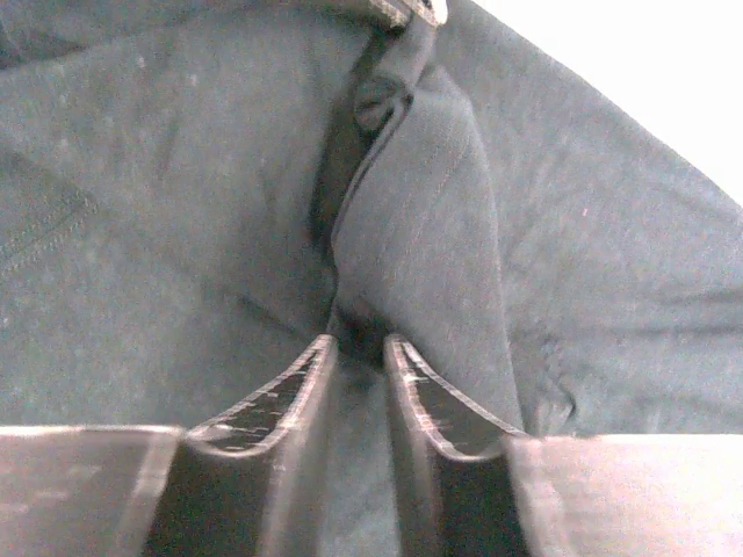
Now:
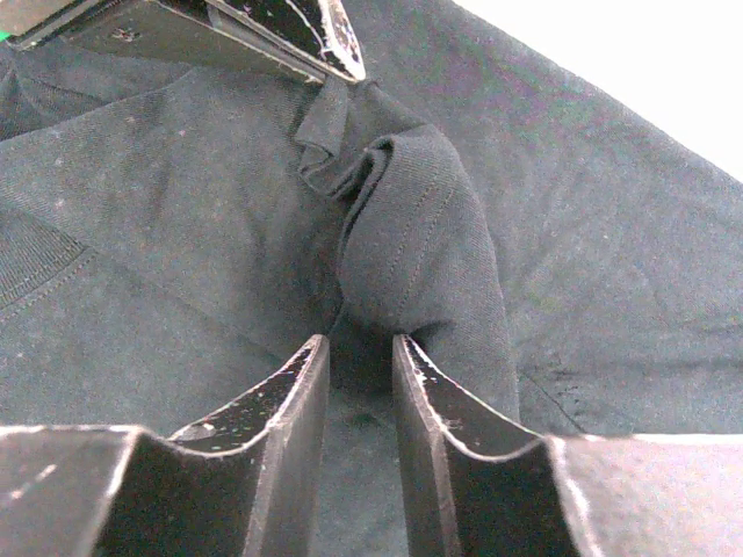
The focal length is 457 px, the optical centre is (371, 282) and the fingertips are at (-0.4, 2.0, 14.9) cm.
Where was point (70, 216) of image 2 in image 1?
[73, 159]
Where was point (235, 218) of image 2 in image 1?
[246, 174]
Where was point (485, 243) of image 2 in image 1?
[489, 209]
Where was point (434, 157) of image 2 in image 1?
[450, 113]
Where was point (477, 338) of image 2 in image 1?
[474, 306]
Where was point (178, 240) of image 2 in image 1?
[185, 192]
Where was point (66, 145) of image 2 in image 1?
[71, 81]
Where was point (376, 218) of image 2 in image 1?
[385, 175]
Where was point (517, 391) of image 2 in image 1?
[509, 357]
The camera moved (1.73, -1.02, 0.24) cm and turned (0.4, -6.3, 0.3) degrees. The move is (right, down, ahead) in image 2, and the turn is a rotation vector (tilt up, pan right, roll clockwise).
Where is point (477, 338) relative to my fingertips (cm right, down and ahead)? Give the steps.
In image 1: (474, 306)
Lens distortion: small
Corrected for the turn = (474, 306) rotated by (-0.4, 6.3, -0.3) degrees = (529, 309)
Disparity in x = 529 - 477 = 52 px
Pixels from centre = 529 - 371 = 158 px
Depth = (focal length · move right - pixels from centre · move ahead) / disparity = (457 · 1.73 - 158 · 0.24) / 52 = (790.61 - 37.92) / 52 = 752.69 / 52 = 14.5 cm
Right of the camera = (x - centre x) · depth / focal length = (477 - 371) · 14.5 / 457 = 3.4 cm
Down from the camera = (y - centre y) · depth / focal length = (338 - 282) · 14.5 / 457 = 1.8 cm
Offset = (right, down, depth) - fingertips = (3.4, 1.8, 14.5) - (-0.4, 2.0, 14.9) = (3.8, -0.2, -0.4) cm
Would the fingertips close on that exact spot? maybe
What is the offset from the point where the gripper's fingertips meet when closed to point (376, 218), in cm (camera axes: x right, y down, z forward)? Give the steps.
In image 1: (385, 175)
Lens distortion: small
Corrected for the turn = (385, 175) rotated by (-0.4, 6.3, -0.3) degrees = (435, 177)
Disparity in x = 435 - 376 = 59 px
Pixels from centre = 435 - 371 = 64 px
Depth = (focal length · move right - pixels from centre · move ahead) / disparity = (457 · 1.73 - 64 · 0.24) / 59 = (790.61 - 15.36) / 59 = 775.25 / 59 = 13.1 cm
Right of the camera = (x - centre x) · depth / focal length = (376 - 371) · 13.1 / 457 = 0.1 cm
Down from the camera = (y - centre y) · depth / focal length = (218 - 282) · 13.1 / 457 = -1.8 cm
Offset = (right, down, depth) - fingertips = (0.1, -1.8, 13.1) - (-0.4, 2.0, 14.9) = (0.5, -3.8, -1.8) cm
Would the fingertips close on that exact spot? no
